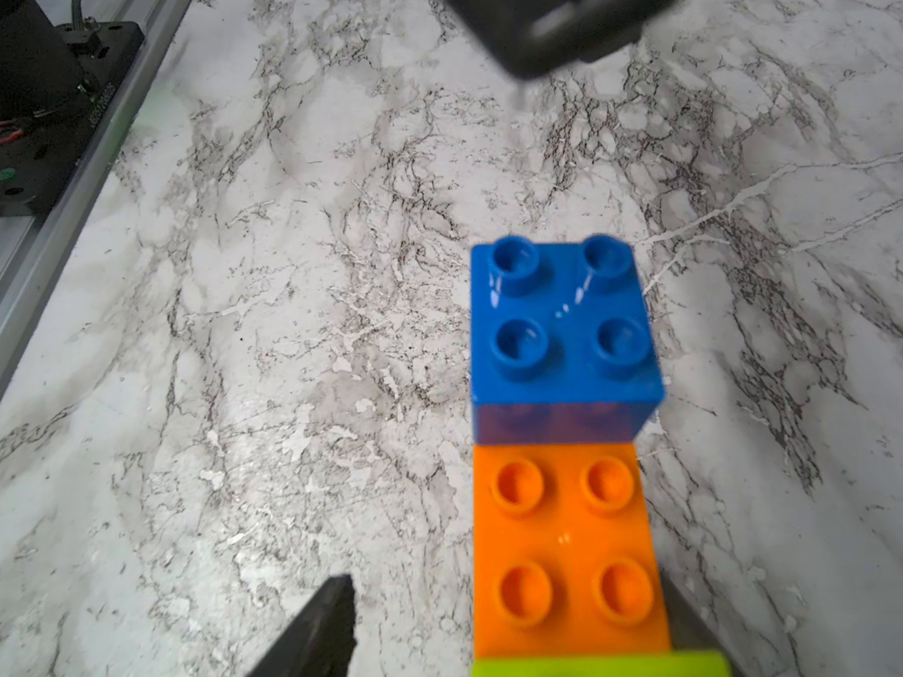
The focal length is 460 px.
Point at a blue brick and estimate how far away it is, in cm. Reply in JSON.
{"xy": [564, 360], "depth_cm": 7.0}
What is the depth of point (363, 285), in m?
0.268
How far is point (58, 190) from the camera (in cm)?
29.9
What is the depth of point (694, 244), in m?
0.287
